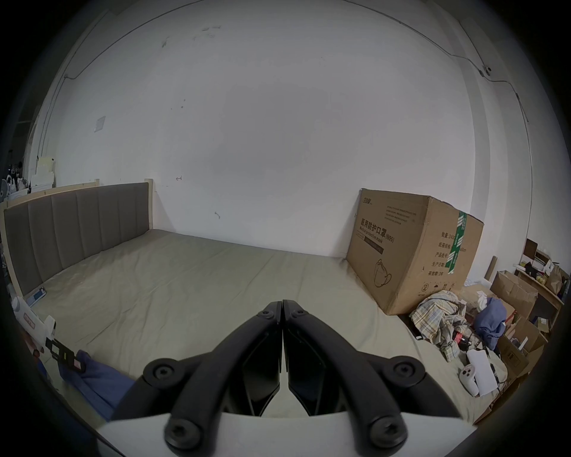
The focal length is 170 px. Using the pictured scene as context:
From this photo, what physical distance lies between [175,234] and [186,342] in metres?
0.919

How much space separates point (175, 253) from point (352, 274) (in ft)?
3.276

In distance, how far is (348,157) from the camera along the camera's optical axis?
38.82 inches

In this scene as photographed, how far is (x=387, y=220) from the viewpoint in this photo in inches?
28.02

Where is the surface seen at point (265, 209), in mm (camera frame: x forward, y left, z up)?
(1074, 129, 129)

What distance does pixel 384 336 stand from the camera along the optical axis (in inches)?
17.53

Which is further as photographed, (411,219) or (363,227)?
(363,227)

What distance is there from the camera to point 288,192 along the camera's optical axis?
104.8 cm

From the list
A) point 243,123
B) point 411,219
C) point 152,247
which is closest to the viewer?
point 411,219

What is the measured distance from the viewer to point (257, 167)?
1008mm

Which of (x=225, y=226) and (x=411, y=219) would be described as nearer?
(x=411, y=219)

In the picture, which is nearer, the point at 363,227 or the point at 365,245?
the point at 365,245

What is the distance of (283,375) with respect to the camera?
29.6 centimetres

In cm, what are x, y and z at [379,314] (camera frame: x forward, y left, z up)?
(57.0, -38.7, -34.9)

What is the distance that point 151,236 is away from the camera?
92.3cm

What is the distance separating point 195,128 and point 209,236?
0.772 metres

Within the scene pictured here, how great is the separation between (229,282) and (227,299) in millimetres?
108

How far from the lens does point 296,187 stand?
104.1 cm

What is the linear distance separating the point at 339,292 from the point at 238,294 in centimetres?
44.1

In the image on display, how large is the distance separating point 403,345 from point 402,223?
47.5cm

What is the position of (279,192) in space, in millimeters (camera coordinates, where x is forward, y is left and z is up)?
(1048, 35, 233)

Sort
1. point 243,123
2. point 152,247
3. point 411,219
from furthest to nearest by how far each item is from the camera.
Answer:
point 243,123, point 152,247, point 411,219

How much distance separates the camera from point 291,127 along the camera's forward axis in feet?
3.095
